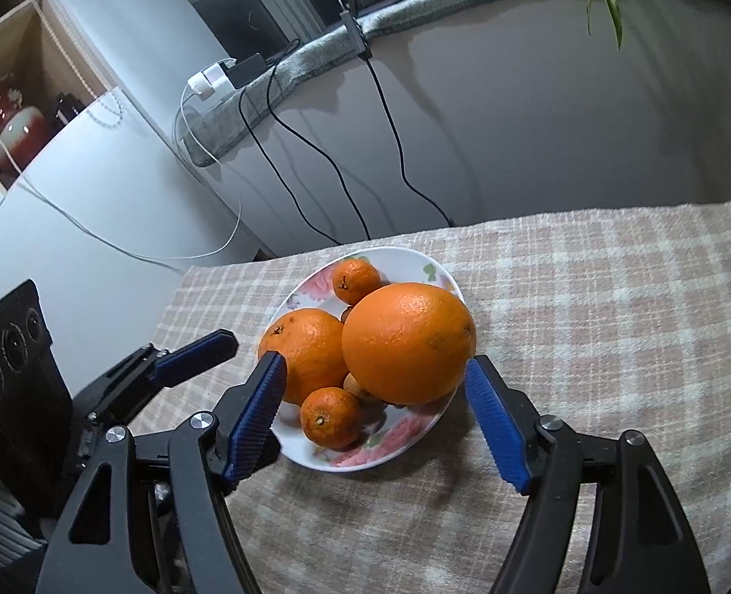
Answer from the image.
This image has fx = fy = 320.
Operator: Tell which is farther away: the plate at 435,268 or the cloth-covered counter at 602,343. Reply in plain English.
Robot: Checking the plate at 435,268 against the cloth-covered counter at 602,343, the farther from the camera turns out to be the plate.
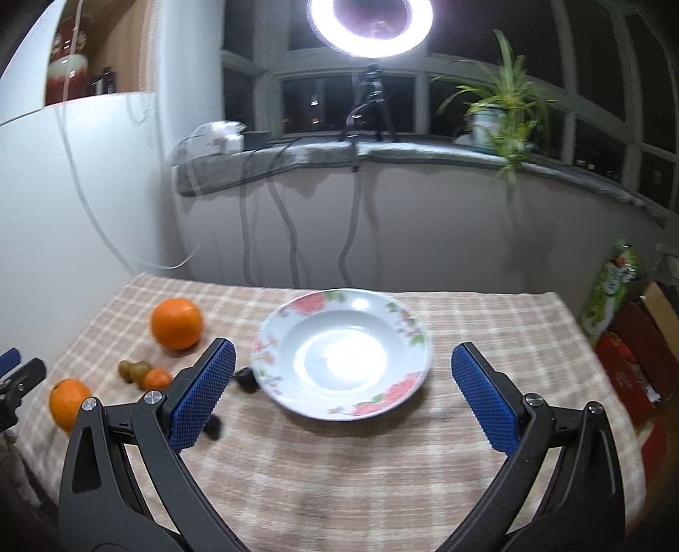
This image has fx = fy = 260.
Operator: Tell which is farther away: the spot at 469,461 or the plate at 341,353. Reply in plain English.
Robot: Checking the spot at 469,461 against the plate at 341,353, the farther from the camera turns out to be the plate at 341,353.
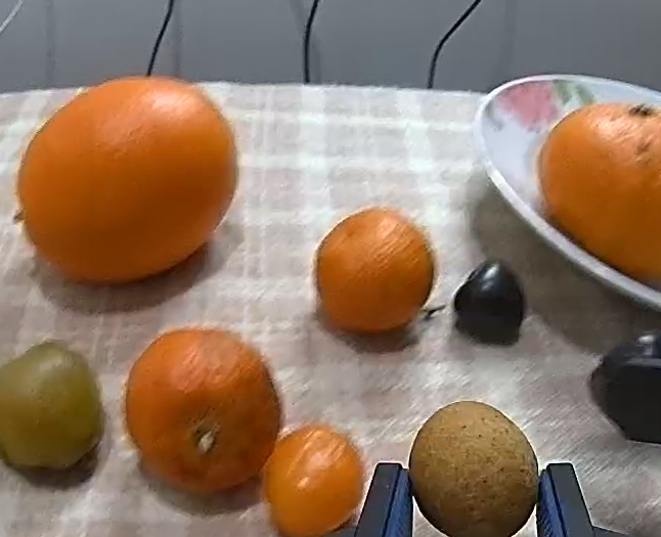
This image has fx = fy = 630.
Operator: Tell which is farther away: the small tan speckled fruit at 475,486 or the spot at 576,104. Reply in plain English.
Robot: Checking the small tan speckled fruit at 475,486 against the spot at 576,104, the farther from the camera turns out to be the spot at 576,104.
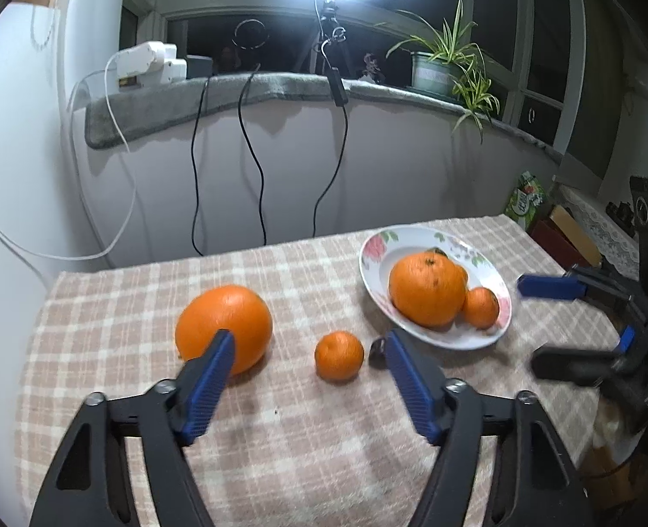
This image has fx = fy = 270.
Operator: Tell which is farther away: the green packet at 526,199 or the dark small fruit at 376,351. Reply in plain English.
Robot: Checking the green packet at 526,199 against the dark small fruit at 376,351, the farther from the camera turns out to be the green packet.
